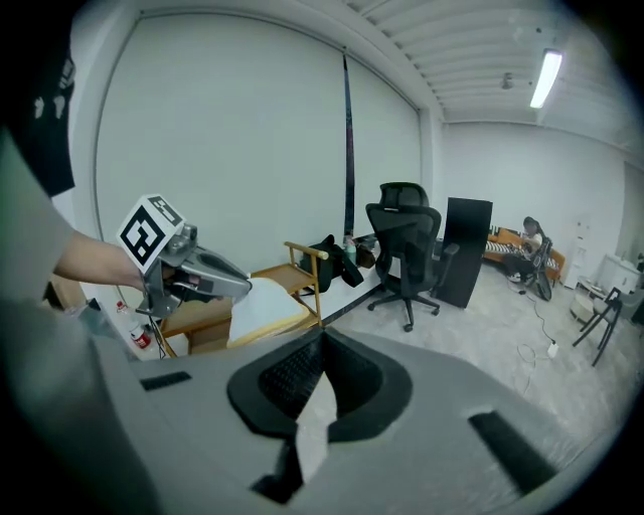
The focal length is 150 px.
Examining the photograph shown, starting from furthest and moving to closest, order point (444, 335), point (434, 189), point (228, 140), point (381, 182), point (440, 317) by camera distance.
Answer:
1. point (434, 189)
2. point (381, 182)
3. point (440, 317)
4. point (444, 335)
5. point (228, 140)

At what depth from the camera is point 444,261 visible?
42.03 inches

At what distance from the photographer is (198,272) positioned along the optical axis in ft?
0.53

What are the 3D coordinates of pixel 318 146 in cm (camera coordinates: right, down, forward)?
(-4.5, -83.0, 105.1)

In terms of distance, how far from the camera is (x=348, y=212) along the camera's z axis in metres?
1.44

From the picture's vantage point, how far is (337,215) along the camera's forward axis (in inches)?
53.69

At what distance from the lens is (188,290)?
0.595ft

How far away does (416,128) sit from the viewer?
1907 millimetres

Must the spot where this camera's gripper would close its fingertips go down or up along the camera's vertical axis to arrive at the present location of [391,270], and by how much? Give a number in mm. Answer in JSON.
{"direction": "down", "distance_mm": 80}

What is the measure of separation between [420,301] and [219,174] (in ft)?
6.09

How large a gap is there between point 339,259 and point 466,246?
1188 millimetres

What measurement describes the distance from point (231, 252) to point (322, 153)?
1.00 m

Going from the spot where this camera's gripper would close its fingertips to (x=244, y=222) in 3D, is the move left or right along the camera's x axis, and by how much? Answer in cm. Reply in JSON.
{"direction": "left", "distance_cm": 48.6}

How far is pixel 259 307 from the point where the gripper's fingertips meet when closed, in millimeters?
125

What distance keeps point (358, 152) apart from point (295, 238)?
101.8 cm

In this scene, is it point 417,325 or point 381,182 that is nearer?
point 417,325

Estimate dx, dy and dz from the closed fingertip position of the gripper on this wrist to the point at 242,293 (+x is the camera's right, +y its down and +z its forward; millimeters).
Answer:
(-114, 7, 99)

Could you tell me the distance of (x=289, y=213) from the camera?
1.05 m

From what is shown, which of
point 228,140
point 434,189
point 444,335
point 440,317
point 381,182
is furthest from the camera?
point 434,189

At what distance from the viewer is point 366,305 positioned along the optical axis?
1.48 metres

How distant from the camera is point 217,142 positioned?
0.64m

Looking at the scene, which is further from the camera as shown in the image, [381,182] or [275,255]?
[381,182]

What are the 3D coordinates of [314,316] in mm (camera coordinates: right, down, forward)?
(-50, 328, 745)

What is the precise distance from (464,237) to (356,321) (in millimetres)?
1248

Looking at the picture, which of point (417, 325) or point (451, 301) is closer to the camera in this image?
point (417, 325)

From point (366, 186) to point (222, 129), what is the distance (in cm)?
129.7

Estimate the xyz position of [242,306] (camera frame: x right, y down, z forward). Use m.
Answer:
(-0.120, 0.079, 0.201)
